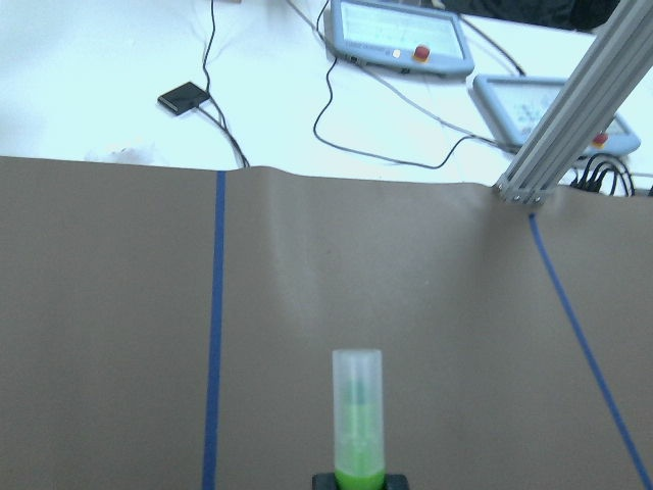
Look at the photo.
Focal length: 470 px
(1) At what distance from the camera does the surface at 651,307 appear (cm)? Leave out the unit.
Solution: 65.6
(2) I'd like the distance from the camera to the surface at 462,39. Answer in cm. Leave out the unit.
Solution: 108.1
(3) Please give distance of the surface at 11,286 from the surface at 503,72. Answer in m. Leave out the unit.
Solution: 1.051
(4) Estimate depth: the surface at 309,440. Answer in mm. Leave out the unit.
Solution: 431
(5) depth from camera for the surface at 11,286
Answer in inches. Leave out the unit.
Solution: 18.0
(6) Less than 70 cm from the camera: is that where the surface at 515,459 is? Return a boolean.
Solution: True
